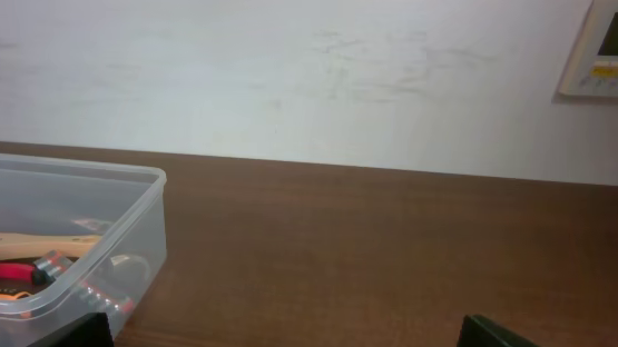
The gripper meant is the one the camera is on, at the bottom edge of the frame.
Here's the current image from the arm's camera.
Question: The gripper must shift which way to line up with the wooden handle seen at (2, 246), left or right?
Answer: Left

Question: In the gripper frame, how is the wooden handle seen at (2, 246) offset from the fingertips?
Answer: 11.2 inches left / 4.9 inches down / 9.4 inches forward

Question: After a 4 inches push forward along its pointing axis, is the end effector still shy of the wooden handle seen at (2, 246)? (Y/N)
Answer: Y

